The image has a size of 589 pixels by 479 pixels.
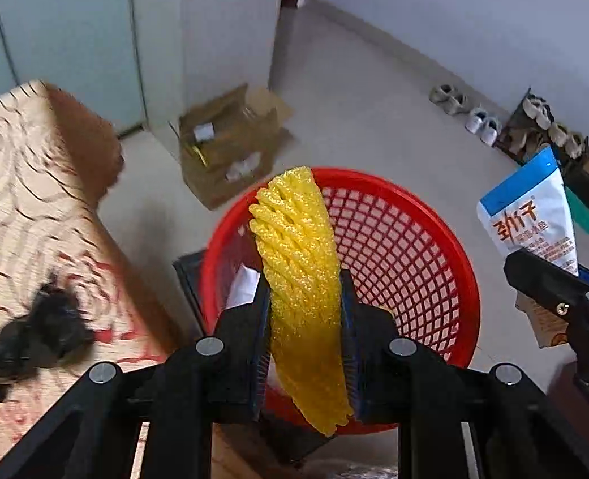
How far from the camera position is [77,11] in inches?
24.58

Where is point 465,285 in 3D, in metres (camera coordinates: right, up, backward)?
(0.135, -0.040, -0.252)

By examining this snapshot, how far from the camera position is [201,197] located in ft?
3.332

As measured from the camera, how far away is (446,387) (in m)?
0.065

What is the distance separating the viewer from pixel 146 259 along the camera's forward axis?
3.038ft

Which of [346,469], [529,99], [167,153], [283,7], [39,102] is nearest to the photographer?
[39,102]

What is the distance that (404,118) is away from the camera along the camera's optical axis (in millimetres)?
1424

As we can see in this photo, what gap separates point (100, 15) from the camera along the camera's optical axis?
68.5cm

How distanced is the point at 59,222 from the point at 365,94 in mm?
1495

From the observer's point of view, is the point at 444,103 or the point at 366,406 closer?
the point at 366,406

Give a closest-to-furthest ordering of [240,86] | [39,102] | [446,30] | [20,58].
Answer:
[39,102] → [20,58] → [240,86] → [446,30]

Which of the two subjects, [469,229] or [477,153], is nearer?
[469,229]

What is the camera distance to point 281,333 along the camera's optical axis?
0.102 m

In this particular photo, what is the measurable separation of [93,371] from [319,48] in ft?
6.170

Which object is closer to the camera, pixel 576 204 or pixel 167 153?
pixel 167 153

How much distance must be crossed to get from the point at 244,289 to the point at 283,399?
0.114m

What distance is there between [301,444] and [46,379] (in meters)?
0.268

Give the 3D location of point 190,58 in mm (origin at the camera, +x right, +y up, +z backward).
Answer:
(-261, 441, -751)

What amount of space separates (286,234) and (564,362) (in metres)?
1.339

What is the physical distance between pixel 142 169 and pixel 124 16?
0.504 m

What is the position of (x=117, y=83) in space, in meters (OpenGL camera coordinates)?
(-0.558, 0.468, -0.906)

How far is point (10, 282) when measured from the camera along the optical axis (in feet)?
0.601

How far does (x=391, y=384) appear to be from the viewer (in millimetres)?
72
